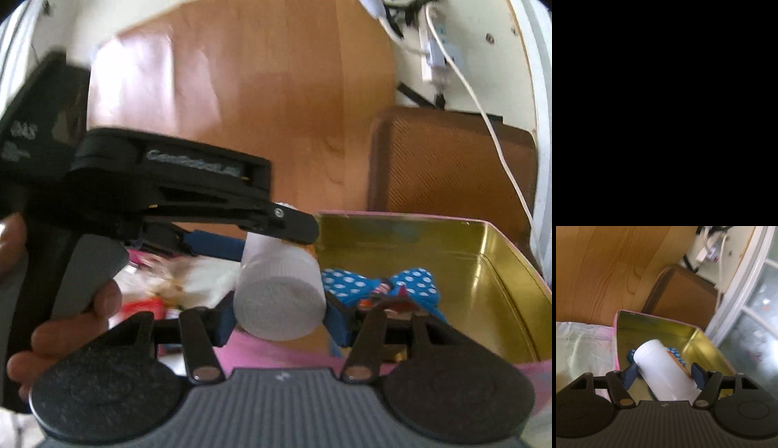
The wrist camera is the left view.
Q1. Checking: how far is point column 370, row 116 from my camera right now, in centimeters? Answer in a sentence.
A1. The range from the camera to point column 370, row 116 is 37.0cm.

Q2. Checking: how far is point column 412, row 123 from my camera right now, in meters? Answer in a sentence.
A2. Measured from the camera, point column 412, row 123 is 0.352m away.

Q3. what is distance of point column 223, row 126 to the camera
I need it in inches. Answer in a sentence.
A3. The range from the camera to point column 223, row 126 is 16.7in.

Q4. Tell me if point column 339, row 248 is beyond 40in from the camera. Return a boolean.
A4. False

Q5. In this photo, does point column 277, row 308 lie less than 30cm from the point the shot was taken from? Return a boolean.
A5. True

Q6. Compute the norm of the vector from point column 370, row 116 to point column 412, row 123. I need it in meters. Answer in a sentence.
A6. The segment joining point column 370, row 116 and point column 412, row 123 has a length of 0.072m.

